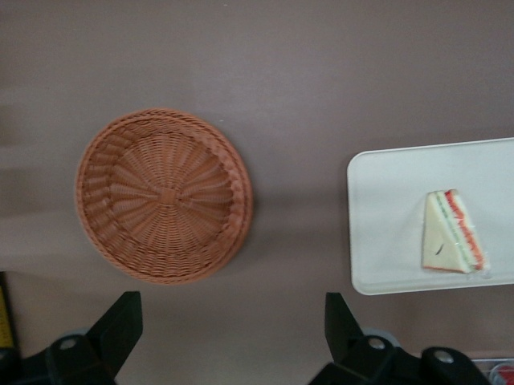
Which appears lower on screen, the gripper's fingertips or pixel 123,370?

pixel 123,370

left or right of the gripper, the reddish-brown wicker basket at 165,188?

left

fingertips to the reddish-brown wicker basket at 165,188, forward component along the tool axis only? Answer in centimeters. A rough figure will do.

39

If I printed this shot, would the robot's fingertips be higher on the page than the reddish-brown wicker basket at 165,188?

no

